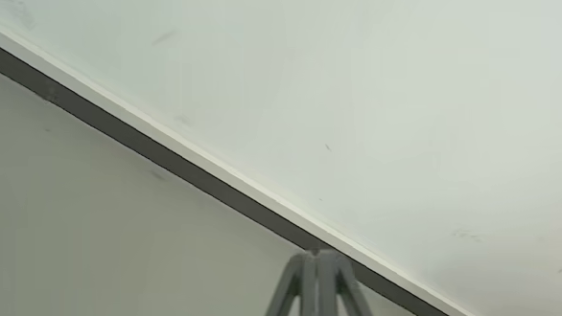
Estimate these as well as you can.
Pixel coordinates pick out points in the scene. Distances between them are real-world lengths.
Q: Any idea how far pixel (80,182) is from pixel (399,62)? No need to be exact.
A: The direct distance between pixel (80,182) and pixel (399,62) works out to 0.47 m.
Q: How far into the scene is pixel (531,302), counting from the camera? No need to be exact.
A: By my estimate, pixel (531,302) is 0.84 m from the camera.
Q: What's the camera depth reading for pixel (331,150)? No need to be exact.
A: The distance between the camera and pixel (331,150) comes out to 0.73 m.
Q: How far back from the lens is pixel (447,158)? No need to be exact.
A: The estimated depth of pixel (447,158) from the camera is 0.70 m.
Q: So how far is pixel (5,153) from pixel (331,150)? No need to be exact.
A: The distance separating pixel (5,153) and pixel (331,150) is roughly 0.45 m.
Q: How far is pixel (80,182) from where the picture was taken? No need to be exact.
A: Measured from the camera, pixel (80,182) is 0.67 m away.
